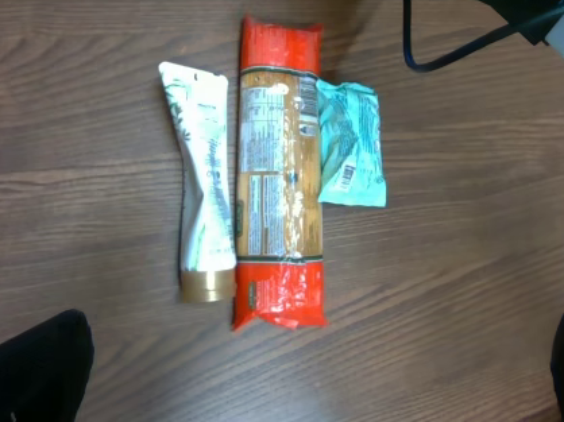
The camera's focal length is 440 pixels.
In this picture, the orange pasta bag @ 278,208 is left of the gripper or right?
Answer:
The orange pasta bag @ 278,208? left.
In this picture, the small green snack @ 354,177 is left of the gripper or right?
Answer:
The small green snack @ 354,177? right.
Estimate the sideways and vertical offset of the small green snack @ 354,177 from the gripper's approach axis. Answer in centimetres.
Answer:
It's 4 centimetres to the right and 12 centimetres down in the gripper's frame.
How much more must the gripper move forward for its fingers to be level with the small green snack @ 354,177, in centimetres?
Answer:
Roughly 32 centimetres.
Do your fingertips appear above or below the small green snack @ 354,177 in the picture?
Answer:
In the picture, the fingertips are below the small green snack @ 354,177.
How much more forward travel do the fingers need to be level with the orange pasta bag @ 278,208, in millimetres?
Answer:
About 282 millimetres.
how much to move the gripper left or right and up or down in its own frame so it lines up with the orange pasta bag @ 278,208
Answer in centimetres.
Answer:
The alignment correction needed for the orange pasta bag @ 278,208 in the end effector's frame is 3 centimetres to the left and 13 centimetres down.
